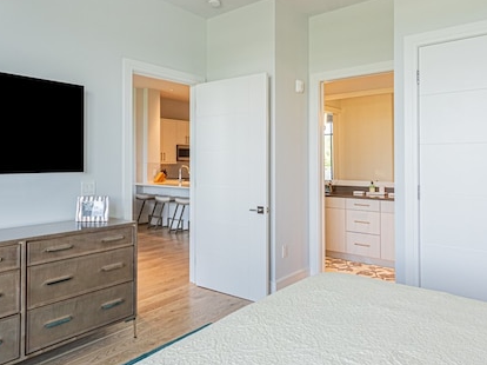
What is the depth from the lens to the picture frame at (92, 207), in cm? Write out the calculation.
Opposite edges: (75, 209), (109, 209)
Real size parallel to the image plane ≈ 25.3 cm
Size in the image = 109 - 75 = 34 px
Focal length ≈ 380 px
Distance from the camera = focal length * real size / size in the image = 380 * 25.3 / 34 = 282.8 cm
